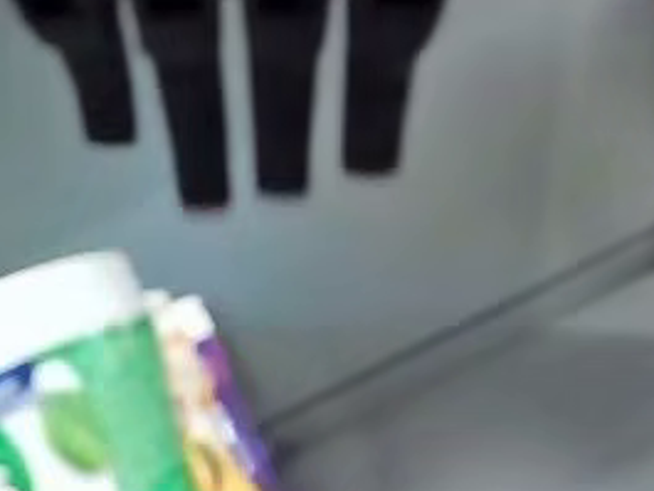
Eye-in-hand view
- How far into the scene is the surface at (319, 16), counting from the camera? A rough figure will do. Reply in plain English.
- The camera is separated from the surface at (319, 16) by 9 centimetres.
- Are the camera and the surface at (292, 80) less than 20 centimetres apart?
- Yes
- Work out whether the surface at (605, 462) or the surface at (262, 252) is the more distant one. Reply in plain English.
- Between the surface at (605, 462) and the surface at (262, 252), the object deeper in the scene is the surface at (262, 252).
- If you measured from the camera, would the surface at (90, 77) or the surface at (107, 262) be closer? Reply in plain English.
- Between the surface at (90, 77) and the surface at (107, 262), the one closer to the camera is the surface at (90, 77).
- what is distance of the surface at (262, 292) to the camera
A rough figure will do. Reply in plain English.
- The camera depth at the surface at (262, 292) is 37 centimetres.
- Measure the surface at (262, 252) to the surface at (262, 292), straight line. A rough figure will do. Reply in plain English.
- The real-world distance between the surface at (262, 252) and the surface at (262, 292) is approximately 2 centimetres.
